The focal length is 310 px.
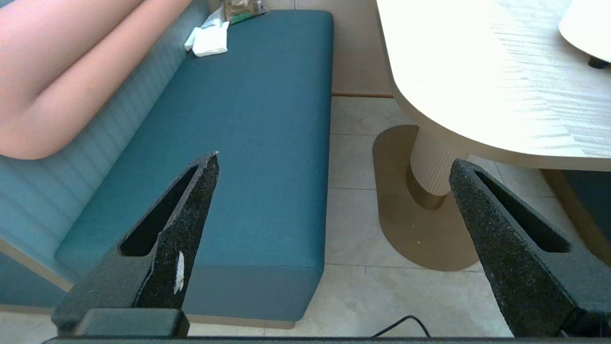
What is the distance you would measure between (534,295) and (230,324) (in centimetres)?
92.0

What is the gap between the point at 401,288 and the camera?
0.960 meters

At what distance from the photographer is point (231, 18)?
1168 millimetres

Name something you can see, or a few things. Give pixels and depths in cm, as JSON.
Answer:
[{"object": "blue bench", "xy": [257, 120], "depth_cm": 81.0}]

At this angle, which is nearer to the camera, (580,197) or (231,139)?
(231,139)

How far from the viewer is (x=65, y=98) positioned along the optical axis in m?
0.546

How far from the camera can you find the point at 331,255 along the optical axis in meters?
1.035

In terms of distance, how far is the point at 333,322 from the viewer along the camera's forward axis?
89.9cm

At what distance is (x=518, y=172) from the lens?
1311 mm

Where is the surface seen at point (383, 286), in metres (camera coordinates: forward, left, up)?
(0.965, -0.244, -0.346)

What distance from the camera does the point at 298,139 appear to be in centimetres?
76.1

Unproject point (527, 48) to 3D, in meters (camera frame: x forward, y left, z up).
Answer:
(0.485, -0.352, 0.202)

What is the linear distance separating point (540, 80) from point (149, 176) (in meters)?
0.744

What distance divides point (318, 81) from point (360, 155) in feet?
1.576

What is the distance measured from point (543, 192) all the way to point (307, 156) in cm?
108.8

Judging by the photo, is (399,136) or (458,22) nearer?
(458,22)

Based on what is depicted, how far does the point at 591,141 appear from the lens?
1.147 ft
